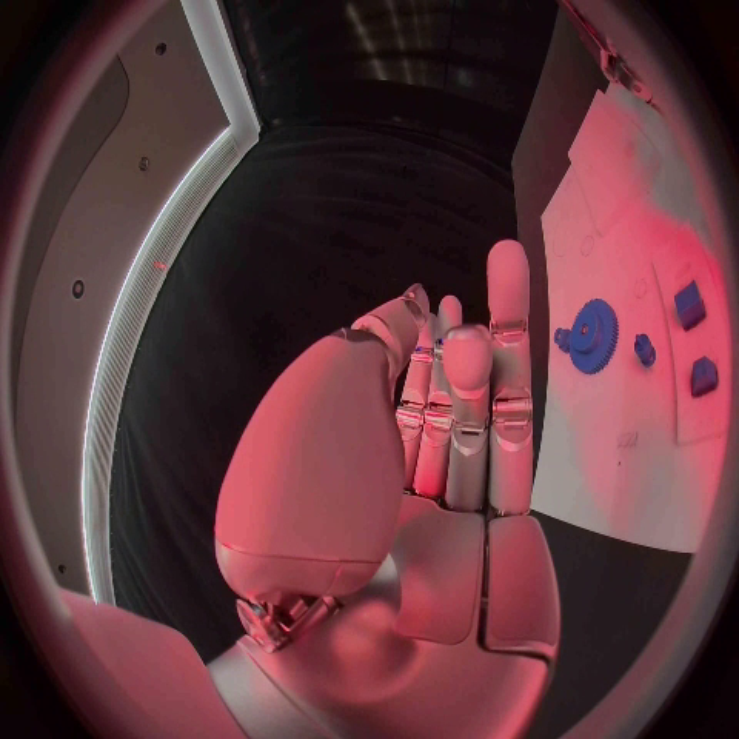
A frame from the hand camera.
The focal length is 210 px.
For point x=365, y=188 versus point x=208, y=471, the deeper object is point x=365, y=188.
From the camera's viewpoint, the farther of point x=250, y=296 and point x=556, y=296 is point x=250, y=296.
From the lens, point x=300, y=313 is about 64 centimeters away.
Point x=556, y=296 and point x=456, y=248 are 47 centimeters apart.
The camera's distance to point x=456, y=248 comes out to 62 centimeters.
